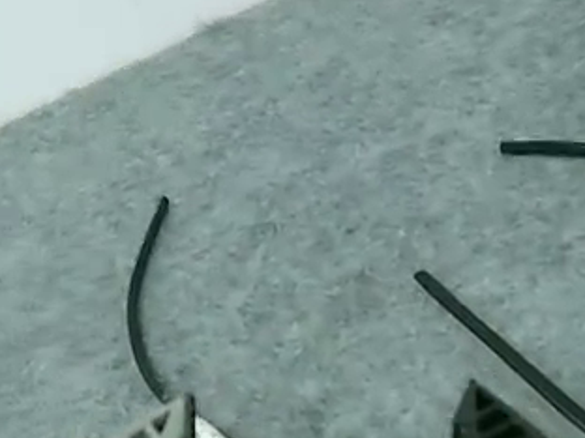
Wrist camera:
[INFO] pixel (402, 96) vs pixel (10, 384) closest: pixel (10, 384)
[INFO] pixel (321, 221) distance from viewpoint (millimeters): 310
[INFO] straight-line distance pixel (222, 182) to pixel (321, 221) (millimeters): 56
